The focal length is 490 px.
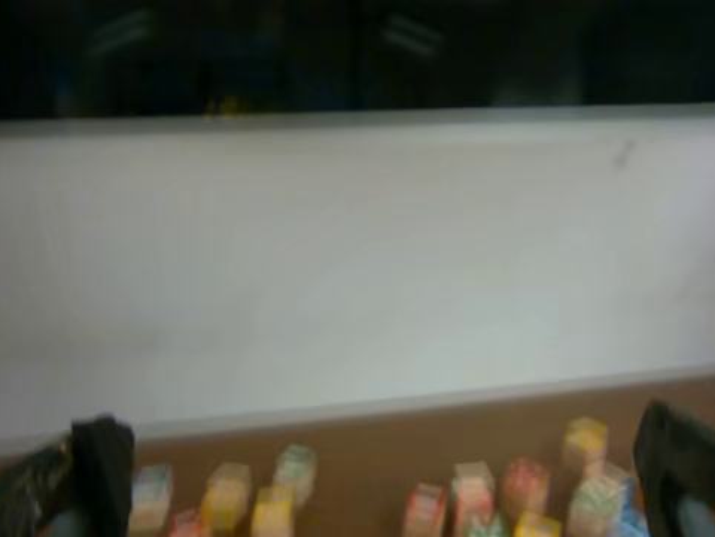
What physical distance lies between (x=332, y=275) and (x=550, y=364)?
0.349m

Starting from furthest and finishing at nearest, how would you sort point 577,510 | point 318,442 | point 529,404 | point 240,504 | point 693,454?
point 529,404 → point 318,442 → point 240,504 → point 577,510 → point 693,454

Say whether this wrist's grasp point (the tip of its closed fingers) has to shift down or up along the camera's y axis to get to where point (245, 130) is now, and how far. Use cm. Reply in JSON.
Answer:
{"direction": "up", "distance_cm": 20.1}

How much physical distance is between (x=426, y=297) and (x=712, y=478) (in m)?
0.588

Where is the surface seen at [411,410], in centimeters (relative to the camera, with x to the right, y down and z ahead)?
(7.5, 19.6, 66.3)

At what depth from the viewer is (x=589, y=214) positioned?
669mm

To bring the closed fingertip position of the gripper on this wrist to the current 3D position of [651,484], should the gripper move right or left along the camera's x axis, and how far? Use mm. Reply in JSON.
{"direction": "right", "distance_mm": 52}

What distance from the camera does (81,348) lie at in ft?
1.985

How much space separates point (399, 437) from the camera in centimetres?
59.4

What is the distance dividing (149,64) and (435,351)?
51.0cm

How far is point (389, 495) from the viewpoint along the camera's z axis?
484 millimetres

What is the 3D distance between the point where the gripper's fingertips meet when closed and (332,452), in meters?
0.508

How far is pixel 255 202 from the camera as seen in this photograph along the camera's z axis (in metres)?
0.603

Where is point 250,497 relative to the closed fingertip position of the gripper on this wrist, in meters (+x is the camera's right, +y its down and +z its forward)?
(-0.110, 0.200, 0.399)

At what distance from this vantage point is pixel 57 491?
0.074 metres

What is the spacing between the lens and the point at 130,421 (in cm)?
63.0

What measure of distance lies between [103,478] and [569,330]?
0.709m

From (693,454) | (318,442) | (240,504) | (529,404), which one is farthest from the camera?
(529,404)

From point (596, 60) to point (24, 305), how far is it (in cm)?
79.4

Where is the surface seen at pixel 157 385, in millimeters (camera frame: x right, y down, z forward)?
(-258, 151, 627)

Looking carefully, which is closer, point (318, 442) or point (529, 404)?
point (318, 442)

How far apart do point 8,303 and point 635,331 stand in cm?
84.8

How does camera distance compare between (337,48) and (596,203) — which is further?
(596,203)

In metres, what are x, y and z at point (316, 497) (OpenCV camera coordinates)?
(-0.041, 0.232, 0.489)

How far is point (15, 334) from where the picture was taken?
0.592 meters

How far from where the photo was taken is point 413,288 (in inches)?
25.65

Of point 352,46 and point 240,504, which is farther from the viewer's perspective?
point 352,46
